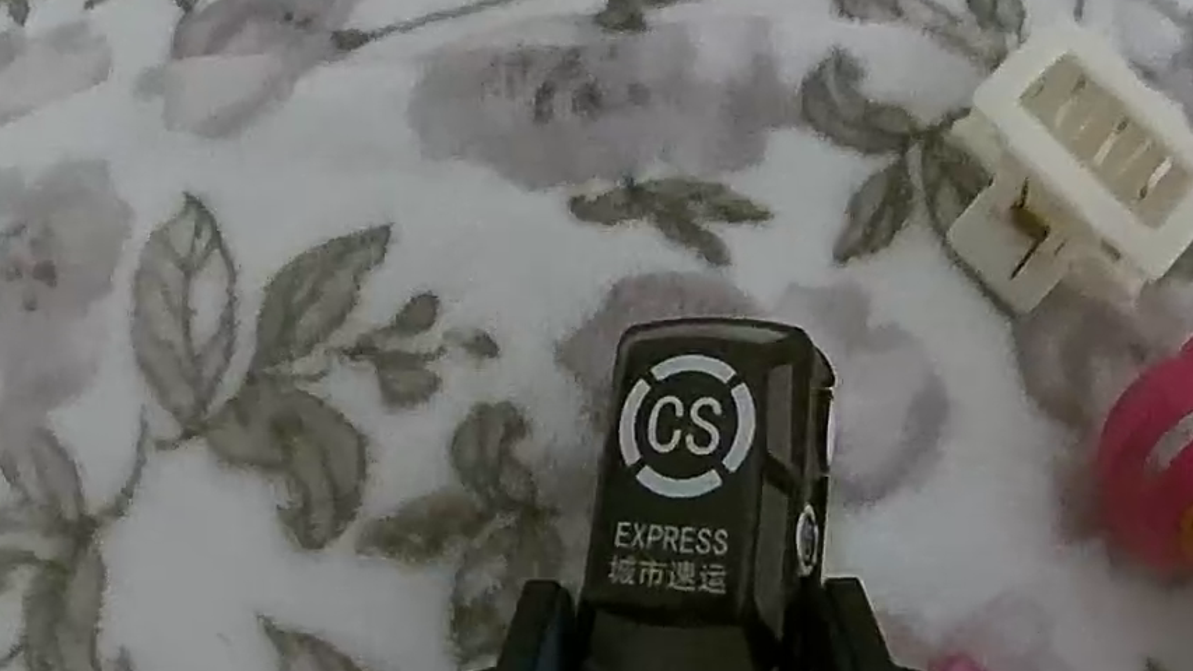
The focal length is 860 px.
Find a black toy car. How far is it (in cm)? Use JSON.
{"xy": [709, 545], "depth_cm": 10.5}
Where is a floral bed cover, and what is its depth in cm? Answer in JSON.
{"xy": [129, 266], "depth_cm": 14.9}
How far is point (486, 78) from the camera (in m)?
0.166
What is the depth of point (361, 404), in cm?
14.4
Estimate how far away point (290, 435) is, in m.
0.141
